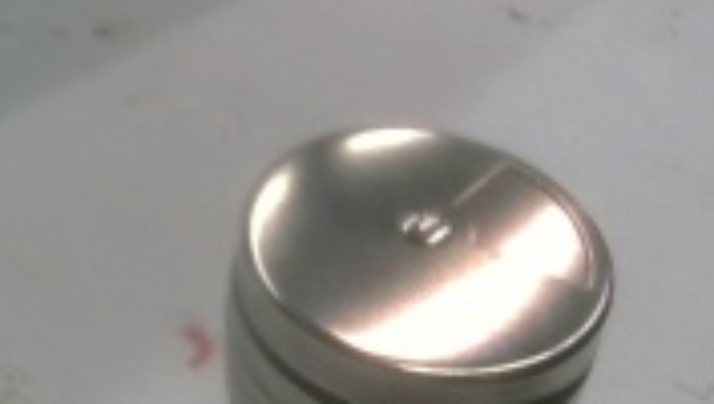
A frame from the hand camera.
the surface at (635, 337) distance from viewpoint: 7.9 inches.
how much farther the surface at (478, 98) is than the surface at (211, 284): 2.9 inches.
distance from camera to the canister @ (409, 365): 3.4 inches.
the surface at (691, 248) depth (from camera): 9.0 inches.
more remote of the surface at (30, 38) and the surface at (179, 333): The surface at (30, 38).
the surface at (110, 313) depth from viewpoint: 7.2 inches.
